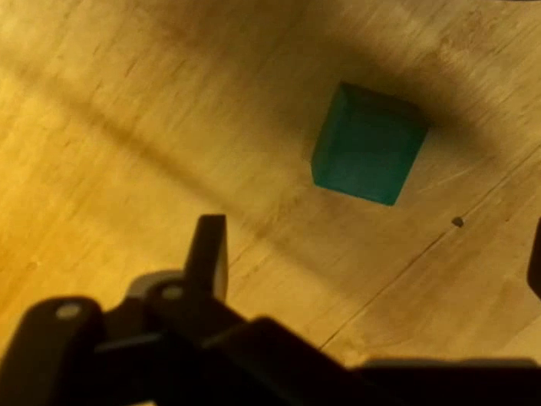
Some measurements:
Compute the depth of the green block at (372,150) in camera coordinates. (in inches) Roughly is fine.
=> 9 in
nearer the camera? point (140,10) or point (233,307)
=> point (140,10)
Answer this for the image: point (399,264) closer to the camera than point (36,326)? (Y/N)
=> N
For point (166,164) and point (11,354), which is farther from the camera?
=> point (166,164)
